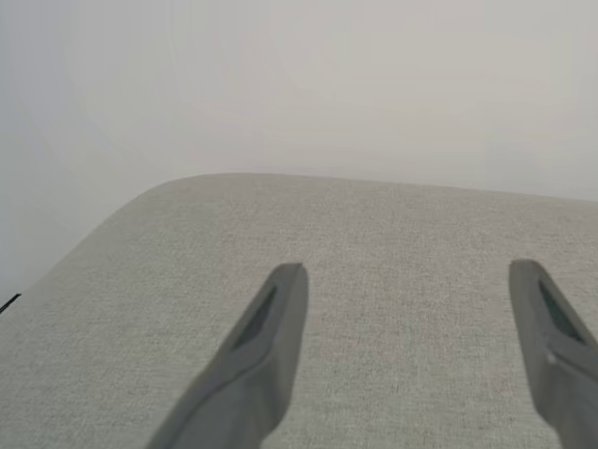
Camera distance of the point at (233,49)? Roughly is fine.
25 inches
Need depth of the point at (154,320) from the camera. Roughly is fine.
13 inches
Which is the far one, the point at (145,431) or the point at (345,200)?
the point at (345,200)
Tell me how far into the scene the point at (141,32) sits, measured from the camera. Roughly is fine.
25 inches
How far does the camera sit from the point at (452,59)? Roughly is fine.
23 inches
